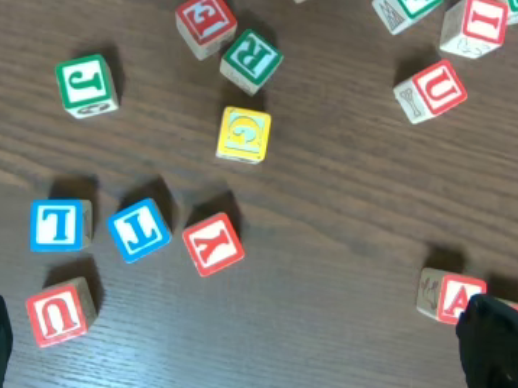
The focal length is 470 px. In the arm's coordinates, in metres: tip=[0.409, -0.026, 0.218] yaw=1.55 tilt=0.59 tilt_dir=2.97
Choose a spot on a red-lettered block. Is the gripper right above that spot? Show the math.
Red-lettered block: pixel (213, 242)
Going straight down, the gripper lands at: (196, 251)
Gap right in the image ≈ 0.010 m
Gap up in the image ≈ 0.005 m
Image right, in the arm's axes = (cos(yaw), sin(yaw)) = (cos(1.55), sin(1.55)) = (0.021, 1.000)
Image up, in the arm's axes = (-sin(yaw), cos(yaw)) = (-1.000, 0.021)
Move = gap right × image right + gap up × image up = 0.010 × (0.021, 1.000) + 0.005 × (-1.000, 0.021) = (-0.005, 0.010) m
Target = tip + move = (0.409, -0.026) + (-0.005, 0.010) = (0.404, -0.016) m
Distance to move = √((-0.005)² + 0.010²) = 0.011 m
Lined up (within 0.02 m)? 0.011 < 0.02, so yes
